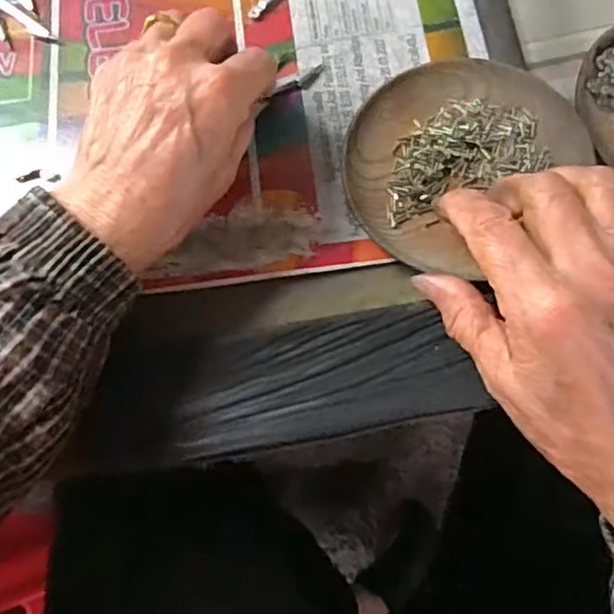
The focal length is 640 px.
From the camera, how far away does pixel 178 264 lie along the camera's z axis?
0.308 m

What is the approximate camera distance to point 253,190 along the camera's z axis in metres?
0.316

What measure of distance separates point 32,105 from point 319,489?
70.0cm

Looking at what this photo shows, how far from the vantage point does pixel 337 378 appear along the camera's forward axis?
0.285 m

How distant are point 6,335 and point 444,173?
0.667 ft

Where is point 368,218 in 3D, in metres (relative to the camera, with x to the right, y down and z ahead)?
(0.029, -0.044, 0.296)

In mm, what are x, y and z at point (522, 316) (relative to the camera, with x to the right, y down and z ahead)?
(77, 1, 227)

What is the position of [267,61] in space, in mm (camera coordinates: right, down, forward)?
(-18, -112, 274)

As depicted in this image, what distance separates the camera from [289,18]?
342 mm

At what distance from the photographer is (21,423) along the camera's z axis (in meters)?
0.243

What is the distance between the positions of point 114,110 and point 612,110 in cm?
23.9

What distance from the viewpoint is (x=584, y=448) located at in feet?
0.762

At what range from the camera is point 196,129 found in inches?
9.82

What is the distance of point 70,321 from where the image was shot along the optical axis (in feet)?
0.789

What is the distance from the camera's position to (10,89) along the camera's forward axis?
0.342 meters
